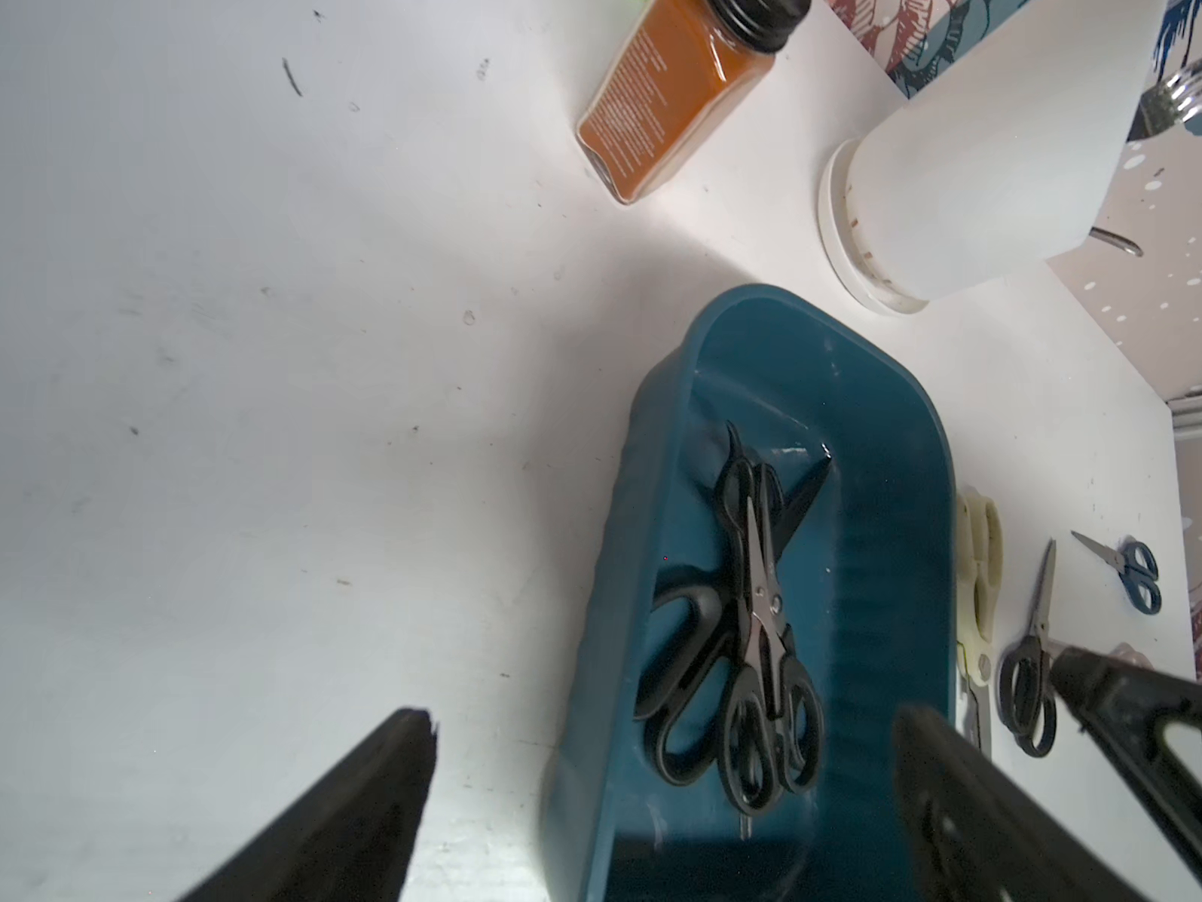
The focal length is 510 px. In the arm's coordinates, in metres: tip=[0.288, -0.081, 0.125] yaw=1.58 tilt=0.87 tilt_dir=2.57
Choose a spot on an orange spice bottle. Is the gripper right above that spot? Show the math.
Orange spice bottle: at (701, 48)
Going straight down, the gripper lands at: (496, 646)
Offset right in the picture ≈ 0.037 m
Offset up in the picture ≈ 0.198 m
Picture right, in the arm's axes = (cos(yaw), sin(yaw)) = (cos(1.58), sin(1.58)) = (-0.009, 1.000)
Picture up, in the arm's axes = (-sin(yaw), cos(yaw)) = (-1.000, -0.009)
Move = offset right × picture right + offset up × picture up = 0.037 × (-0.009, 1.000) + 0.198 × (-1.000, -0.009) = (-0.198, 0.035) m
Goal = tip + move = (0.288, -0.081) + (-0.198, 0.035) = (0.090, -0.046) m
Length of the move = √((-0.198)² + 0.035²) = 0.201 m
Lined up (within 0.02 m)? 0.201 ≥ 0.02, so no
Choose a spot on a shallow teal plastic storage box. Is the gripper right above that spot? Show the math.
Shallow teal plastic storage box: at (772, 366)
Going straight down, the gripper lands at: (496, 646)
Offset right in the picture ≈ 0.116 m
Offset up in the picture ≈ 0.116 m
Picture right, in the arm's axes = (cos(yaw), sin(yaw)) = (cos(1.58), sin(1.58)) = (-0.009, 1.000)
Picture up, in the arm's axes = (-sin(yaw), cos(yaw)) = (-1.000, -0.009)
Move = offset right × picture right + offset up × picture up = 0.116 × (-0.009, 1.000) + 0.116 × (-1.000, -0.009) = (-0.117, 0.115) m
Goal = tip + move = (0.288, -0.081) + (-0.117, 0.115) = (0.171, 0.034) m
Length of the move = √((-0.117)² + 0.115²) = 0.164 m
Lined up (within 0.02 m)? 0.164 ≥ 0.02, so no
